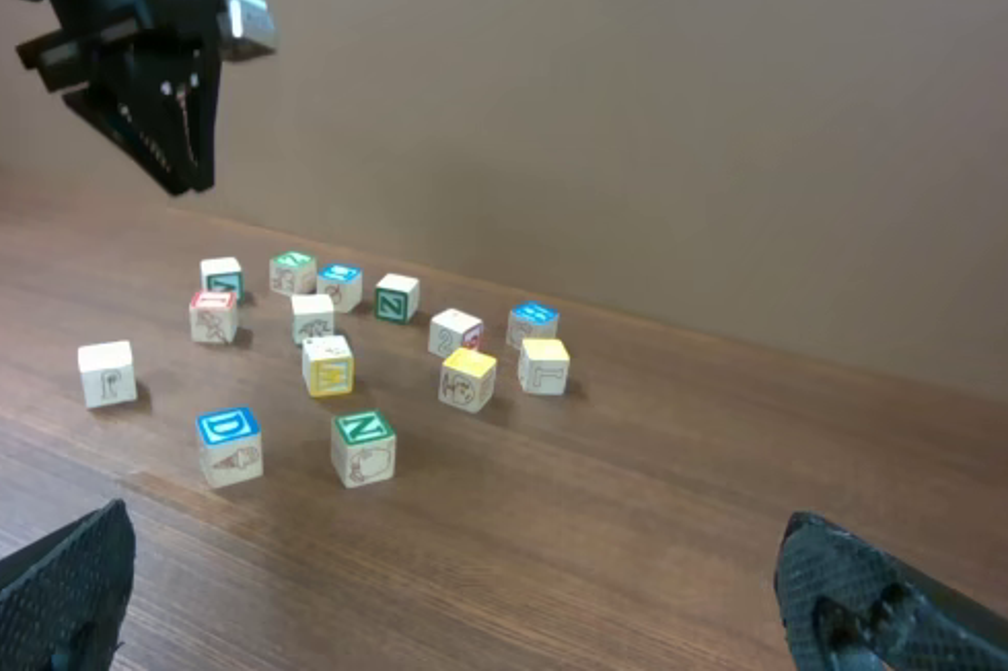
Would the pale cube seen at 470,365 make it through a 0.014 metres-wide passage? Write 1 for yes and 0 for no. 0
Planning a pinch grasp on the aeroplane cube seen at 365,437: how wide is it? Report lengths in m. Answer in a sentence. A grasp on the aeroplane cube seen at 365,437 requires a jaw opening of about 0.036 metres.
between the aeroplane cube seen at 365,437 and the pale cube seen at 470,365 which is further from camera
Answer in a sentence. Comparing the pale cube seen at 470,365 and the aeroplane cube seen at 365,437, the more distant object is the pale cube.
